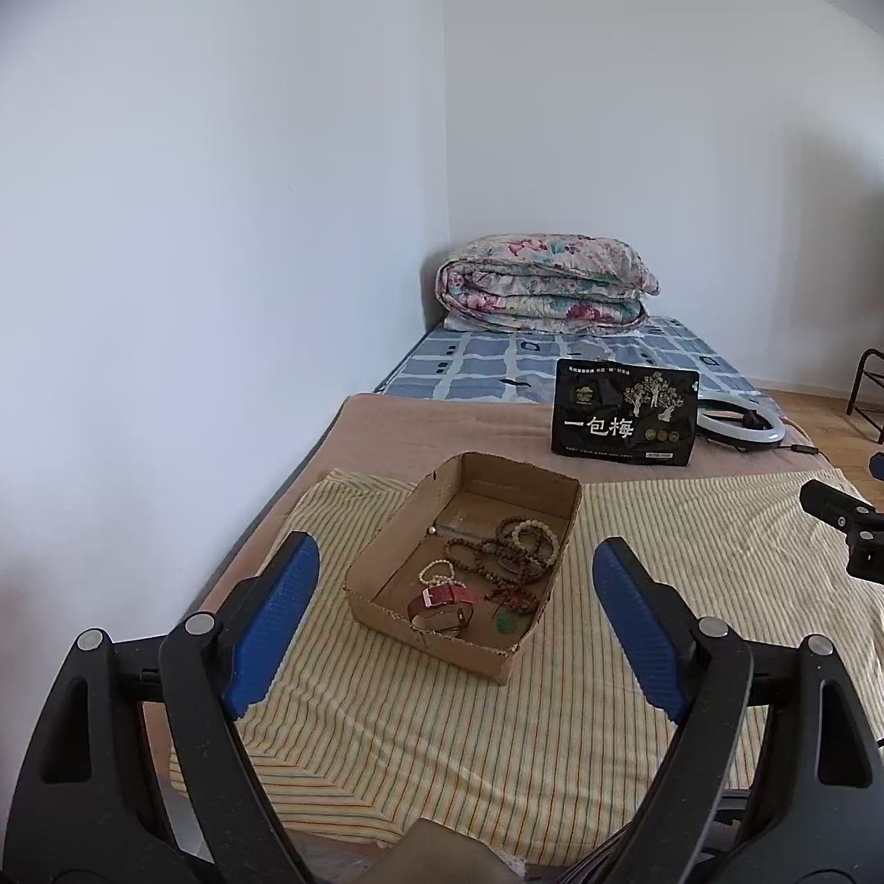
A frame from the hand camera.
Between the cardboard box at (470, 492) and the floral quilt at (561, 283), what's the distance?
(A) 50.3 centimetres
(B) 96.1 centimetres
B
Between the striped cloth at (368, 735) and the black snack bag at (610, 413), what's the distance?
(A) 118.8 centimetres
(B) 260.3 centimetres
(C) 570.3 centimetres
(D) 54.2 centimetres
D
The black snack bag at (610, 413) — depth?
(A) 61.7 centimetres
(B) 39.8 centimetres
A
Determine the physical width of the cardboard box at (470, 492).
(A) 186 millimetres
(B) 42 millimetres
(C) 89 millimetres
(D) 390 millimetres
A
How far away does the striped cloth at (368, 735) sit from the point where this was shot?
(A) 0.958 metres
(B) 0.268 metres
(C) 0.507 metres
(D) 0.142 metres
B
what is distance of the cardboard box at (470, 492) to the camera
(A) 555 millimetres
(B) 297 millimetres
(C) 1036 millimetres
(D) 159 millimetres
A
